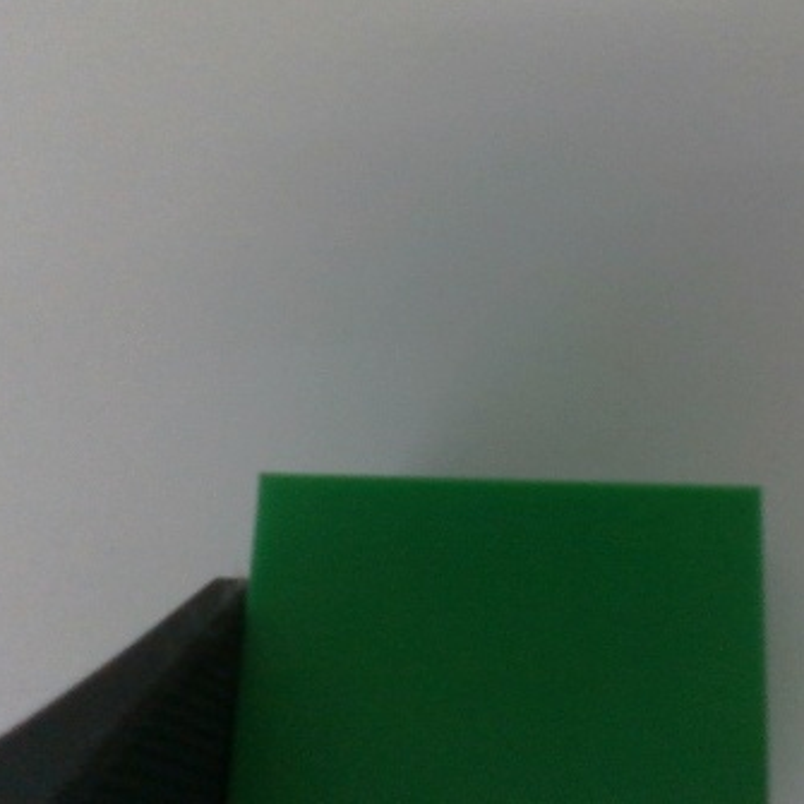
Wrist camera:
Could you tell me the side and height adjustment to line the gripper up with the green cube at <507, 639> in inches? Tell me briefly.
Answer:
Jog 0.3 inches to the left and 0.3 inches up.
